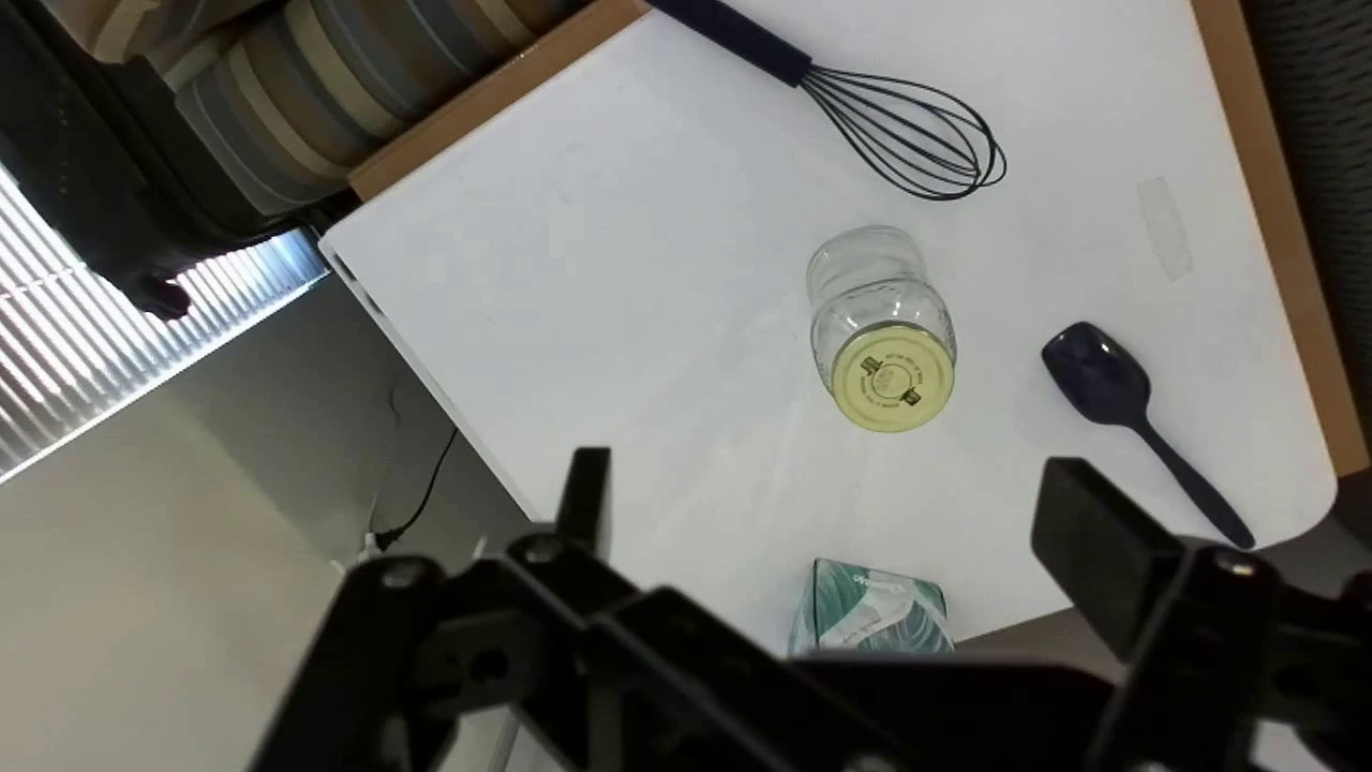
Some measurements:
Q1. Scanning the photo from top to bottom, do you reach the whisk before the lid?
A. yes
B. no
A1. A.

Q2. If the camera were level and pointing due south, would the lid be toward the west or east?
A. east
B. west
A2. B.

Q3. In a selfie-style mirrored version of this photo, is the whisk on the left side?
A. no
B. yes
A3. B.

